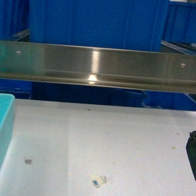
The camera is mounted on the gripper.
Question: If the hand keeps moving straight where it points, how far until the fingertips are level with the small paper scrap near column 98, row 181 in inches? No need to be exact.
Answer: 8

